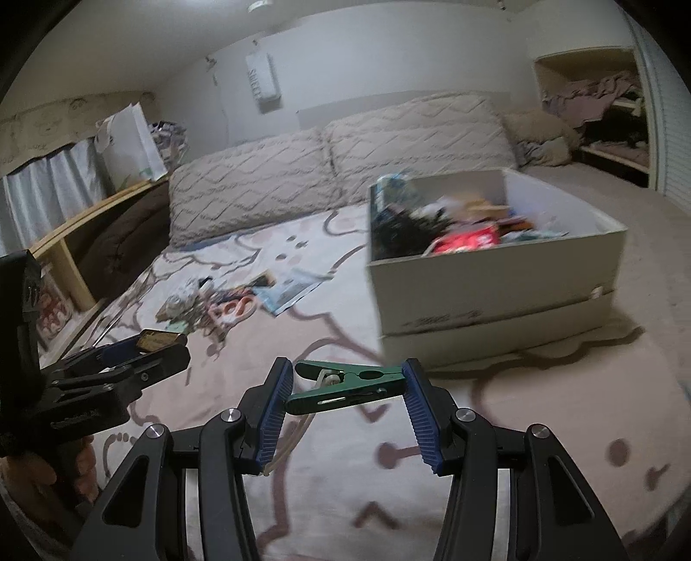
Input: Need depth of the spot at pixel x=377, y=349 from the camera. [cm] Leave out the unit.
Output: 27.1
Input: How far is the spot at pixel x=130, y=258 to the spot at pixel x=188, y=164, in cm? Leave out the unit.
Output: 46.5
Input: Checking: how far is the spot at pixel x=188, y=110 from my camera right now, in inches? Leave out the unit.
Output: 41.4
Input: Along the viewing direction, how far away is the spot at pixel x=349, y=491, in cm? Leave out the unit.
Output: 15.0
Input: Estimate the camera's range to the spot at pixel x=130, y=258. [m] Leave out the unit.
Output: 0.652
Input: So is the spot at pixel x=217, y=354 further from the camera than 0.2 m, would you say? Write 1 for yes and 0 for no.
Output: 1
